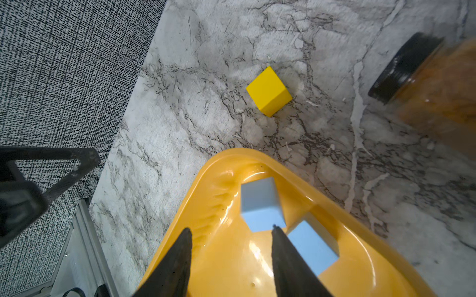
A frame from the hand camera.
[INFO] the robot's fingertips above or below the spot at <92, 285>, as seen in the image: above
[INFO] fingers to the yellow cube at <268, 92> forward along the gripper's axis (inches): 4.1
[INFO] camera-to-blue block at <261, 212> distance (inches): 5.1
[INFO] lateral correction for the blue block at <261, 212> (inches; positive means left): -0.9
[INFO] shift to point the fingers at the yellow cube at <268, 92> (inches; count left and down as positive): [-1.4, -2.3]
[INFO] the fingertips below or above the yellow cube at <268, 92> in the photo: below
